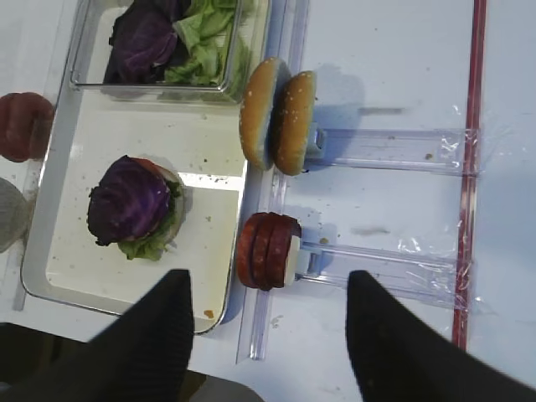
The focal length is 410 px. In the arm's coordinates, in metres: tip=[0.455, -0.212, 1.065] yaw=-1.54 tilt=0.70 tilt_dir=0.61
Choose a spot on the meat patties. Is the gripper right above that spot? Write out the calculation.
Meat patties: at (265, 251)
Going straight down, the gripper lands at: (393, 280)
Error right in the picture ≈ -0.088 m
Error up in the picture ≈ 0.023 m
Picture right, in the arm's axes = (cos(yaw), sin(yaw)) = (cos(-1.54), sin(-1.54)) = (0.031, -1.000)
Picture up, in the arm's axes = (-sin(yaw), cos(yaw)) = (1.000, 0.031)
Move = error right × picture right + error up × picture up = -0.088 × (0.031, -1.000) + 0.023 × (1.000, 0.031) = (0.020, 0.089) m
Goal = tip + move = (0.455, -0.212) + (0.020, 0.089) = (0.475, -0.123) m
Length of the move = √(0.020² + 0.089²) = 0.091 m
Lined up (within 0.02 m)? 0.091 ≥ 0.02, so no
